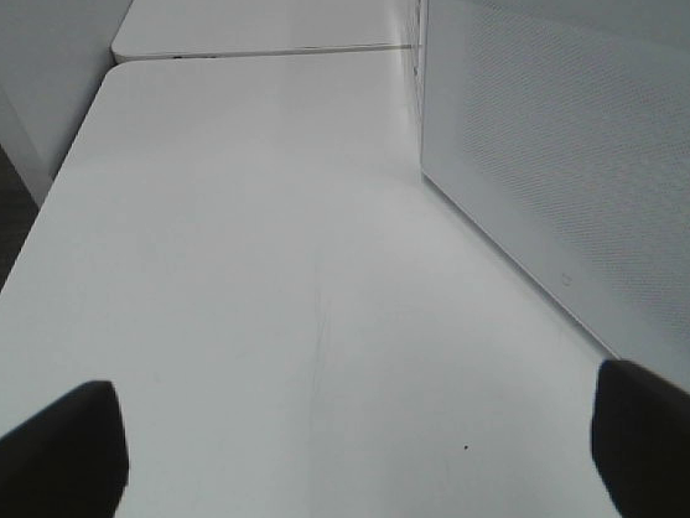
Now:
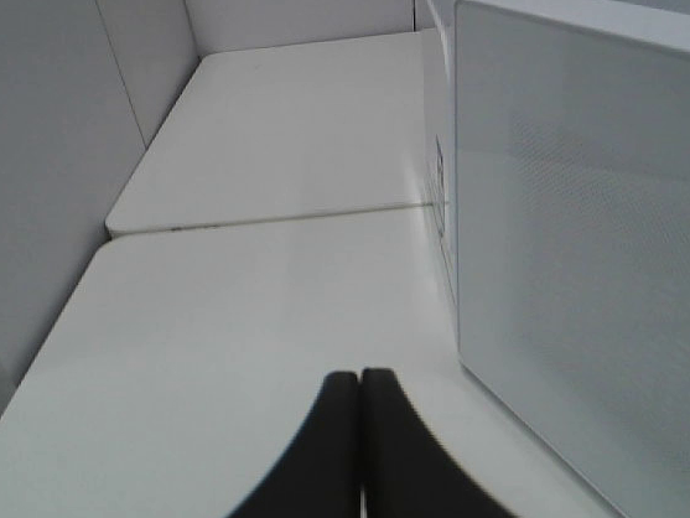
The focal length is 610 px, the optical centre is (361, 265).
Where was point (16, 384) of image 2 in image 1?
[52, 178]
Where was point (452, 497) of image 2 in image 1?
on the gripper
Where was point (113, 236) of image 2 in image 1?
[119, 60]
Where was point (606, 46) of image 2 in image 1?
out of view
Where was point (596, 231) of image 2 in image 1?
[522, 49]
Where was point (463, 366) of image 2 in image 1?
[423, 174]
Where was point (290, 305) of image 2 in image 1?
[282, 126]
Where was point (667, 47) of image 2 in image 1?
out of view
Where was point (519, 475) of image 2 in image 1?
[456, 251]
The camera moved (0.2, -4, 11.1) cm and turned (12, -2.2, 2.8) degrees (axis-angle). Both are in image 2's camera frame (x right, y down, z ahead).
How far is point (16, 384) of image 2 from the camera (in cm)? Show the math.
Match in image 1: (52, 178)
Lens distortion: small
Without the rotation = (52, 178) rotated by (-12, 2.2, -2.8) degrees = (82, 321)
Parallax in x = 82 - 16 = 66 px
Pixels from centre = 82 - 361 = -279 px
Depth = (focal length * move right - pixels from centre * move ahead) / parallax = (610 * 0.2 - (-279) * 11.1) / 66 = (122 - (-3096.9)) / 66 = 3218.9 / 66 = 48.8 cm
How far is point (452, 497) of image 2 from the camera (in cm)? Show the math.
Match in image 1: it moves with the camera, so can't triangulate
Estimated depth ~ 7.5 cm
